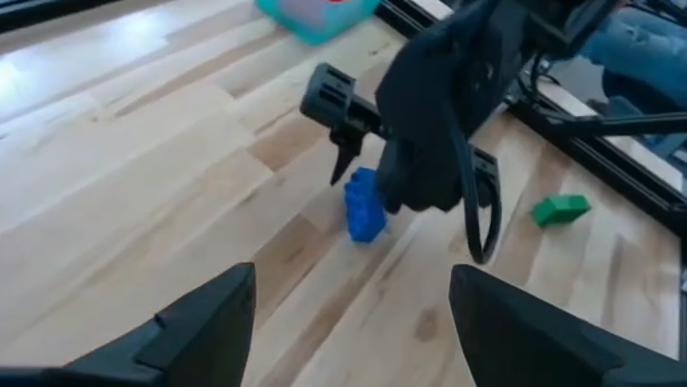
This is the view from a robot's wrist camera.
Question: Less than 0.22 m from the camera: is that where the spot at (x=254, y=115) is?
Answer: No.

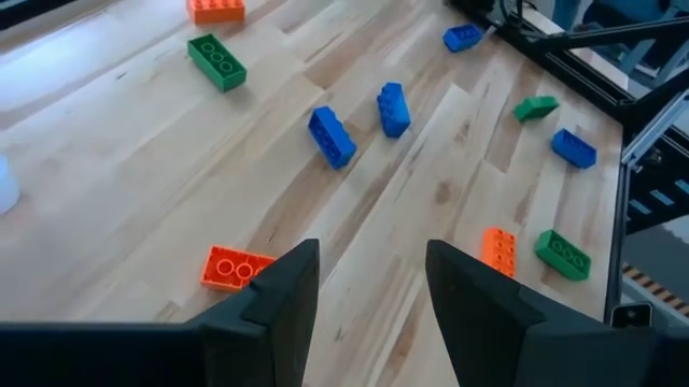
Question: Less than 0.2 m from the camera: is that where the spot at (x=439, y=235) is?
Answer: No.

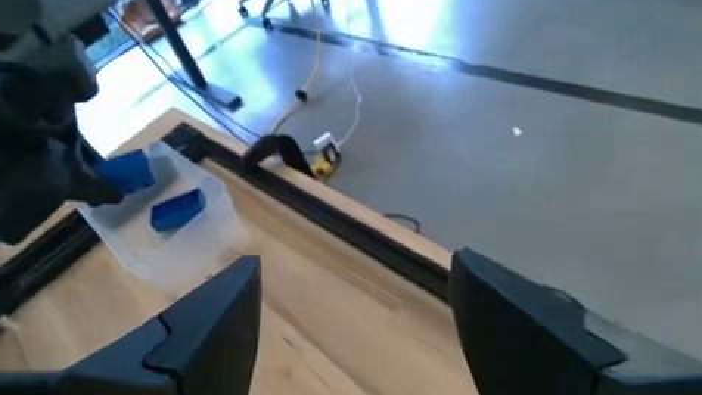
Question: Less than 1 m from the camera: is that where the spot at (x=261, y=27) is?
Answer: No.

